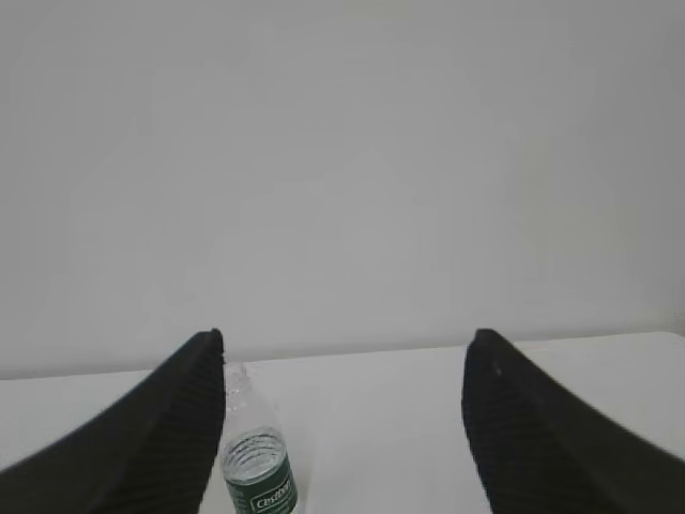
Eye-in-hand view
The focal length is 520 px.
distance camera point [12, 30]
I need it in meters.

0.576 m

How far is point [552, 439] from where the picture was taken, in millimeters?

76 mm

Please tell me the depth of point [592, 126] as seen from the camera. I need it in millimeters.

579 mm

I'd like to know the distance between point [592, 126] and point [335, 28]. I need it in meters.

0.298 m

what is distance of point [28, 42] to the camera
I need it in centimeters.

58.0 cm

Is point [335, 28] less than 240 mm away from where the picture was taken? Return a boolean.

False

